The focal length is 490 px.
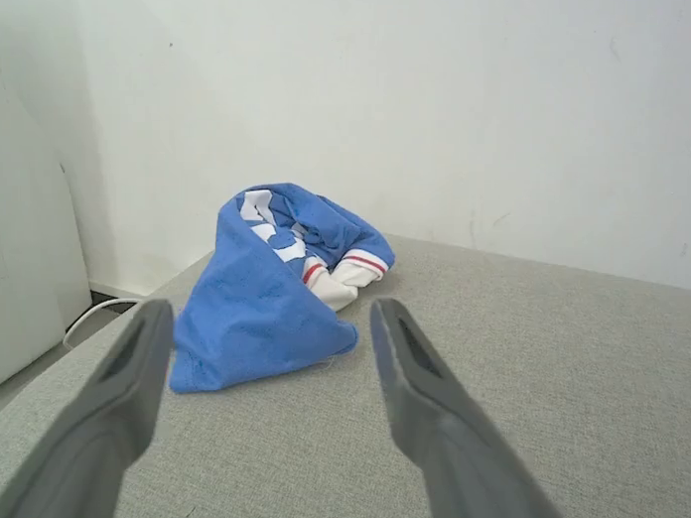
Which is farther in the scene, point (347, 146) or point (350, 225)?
point (347, 146)

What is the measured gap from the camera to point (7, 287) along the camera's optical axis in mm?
817

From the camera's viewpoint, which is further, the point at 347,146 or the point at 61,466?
the point at 347,146

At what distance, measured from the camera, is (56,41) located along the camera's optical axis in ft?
2.852

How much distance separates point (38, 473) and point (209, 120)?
0.848m

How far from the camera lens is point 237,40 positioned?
759mm

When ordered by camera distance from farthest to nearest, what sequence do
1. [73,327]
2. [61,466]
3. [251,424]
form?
1. [73,327]
2. [251,424]
3. [61,466]

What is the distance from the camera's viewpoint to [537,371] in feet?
1.211

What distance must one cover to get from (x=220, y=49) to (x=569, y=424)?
2.360 feet

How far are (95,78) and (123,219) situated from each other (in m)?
0.293

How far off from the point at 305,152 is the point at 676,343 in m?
0.566

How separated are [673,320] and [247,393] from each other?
373mm

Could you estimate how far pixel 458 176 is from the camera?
2.446ft

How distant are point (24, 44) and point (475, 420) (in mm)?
1147

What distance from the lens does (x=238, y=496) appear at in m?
0.283

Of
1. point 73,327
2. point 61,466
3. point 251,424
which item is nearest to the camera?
point 61,466

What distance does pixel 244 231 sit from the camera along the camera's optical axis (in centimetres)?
39.0

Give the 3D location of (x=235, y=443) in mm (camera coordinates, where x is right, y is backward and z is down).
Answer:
(-70, -310, 118)

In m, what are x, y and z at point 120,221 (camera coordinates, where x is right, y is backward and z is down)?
(-0.488, -1.016, -0.079)

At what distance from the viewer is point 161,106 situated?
857 millimetres

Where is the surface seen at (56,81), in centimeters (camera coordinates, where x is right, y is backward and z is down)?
(-57.9, -91.0, -35.6)

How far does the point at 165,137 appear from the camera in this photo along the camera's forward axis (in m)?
0.883

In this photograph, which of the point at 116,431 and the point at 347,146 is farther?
the point at 347,146
